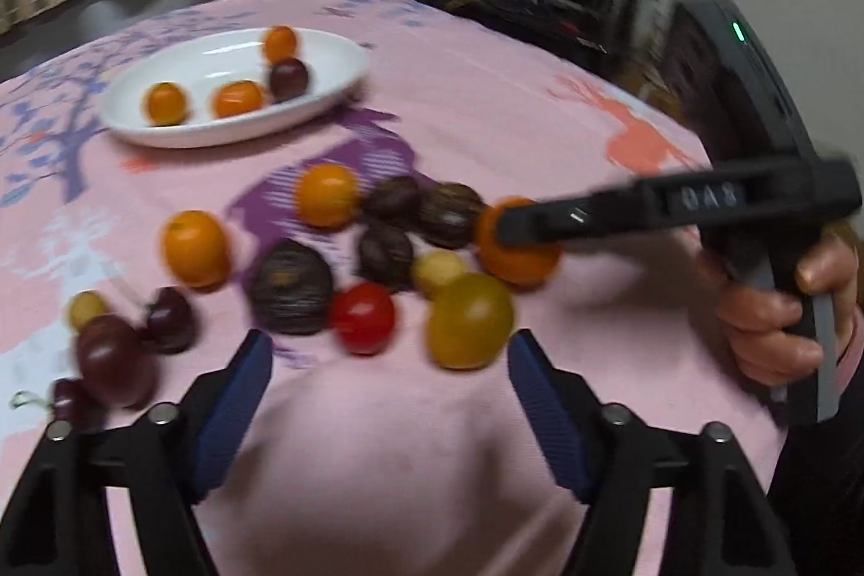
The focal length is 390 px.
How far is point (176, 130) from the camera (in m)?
0.22
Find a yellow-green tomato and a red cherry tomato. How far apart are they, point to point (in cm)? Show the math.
Yellow-green tomato: at (471, 320), depth ≈ 14.6 cm
Red cherry tomato: at (361, 316), depth ≈ 15.2 cm
Offset in the image plane ≈ 4.2 cm
Depth offset = 15.2 − 14.6 = 0.6 cm
Distance = √(offset in the image plane² + depth offset²) = √(4.2² + 0.6²) = 4.2 cm
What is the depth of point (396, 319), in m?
0.16
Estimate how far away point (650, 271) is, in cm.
20.2
